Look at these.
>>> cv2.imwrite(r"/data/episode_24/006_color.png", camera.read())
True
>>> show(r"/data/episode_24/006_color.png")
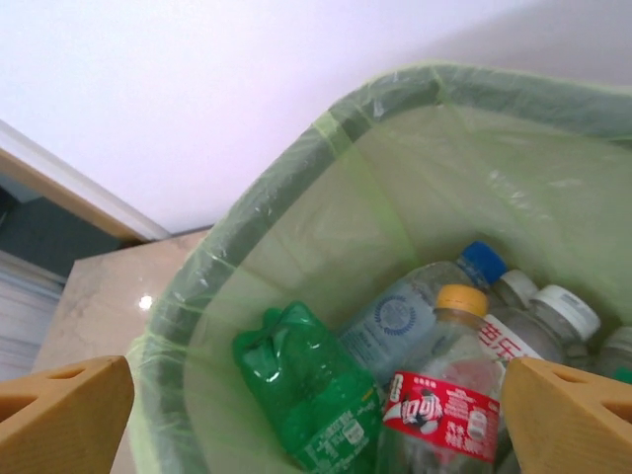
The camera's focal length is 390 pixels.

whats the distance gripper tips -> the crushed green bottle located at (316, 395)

I'd put it at 15.5cm.

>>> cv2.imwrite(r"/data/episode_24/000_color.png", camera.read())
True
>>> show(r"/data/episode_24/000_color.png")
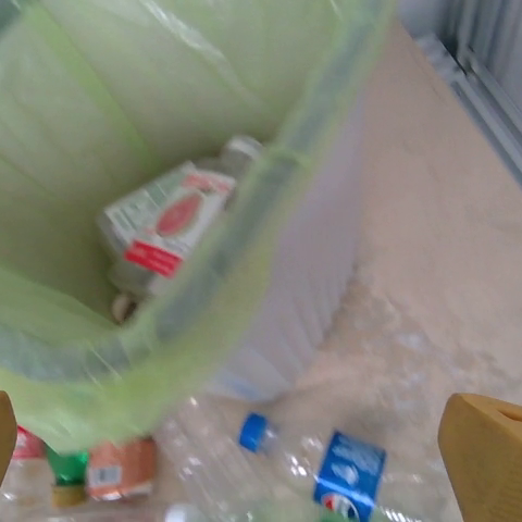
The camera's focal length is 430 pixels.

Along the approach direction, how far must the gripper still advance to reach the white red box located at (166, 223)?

Roughly 22.9cm ahead of the tips.

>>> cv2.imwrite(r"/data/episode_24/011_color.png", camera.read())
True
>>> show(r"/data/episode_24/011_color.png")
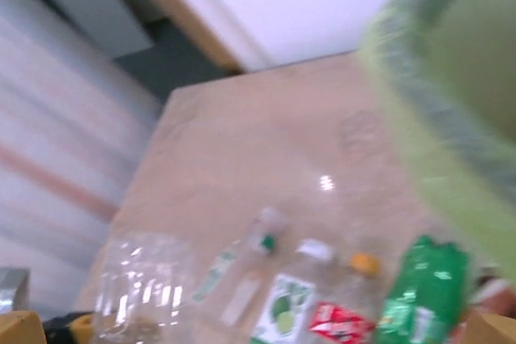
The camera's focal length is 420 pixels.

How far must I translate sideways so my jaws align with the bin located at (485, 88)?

About 12.8cm right.

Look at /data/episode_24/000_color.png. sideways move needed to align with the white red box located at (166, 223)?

Should be 4.6cm left.

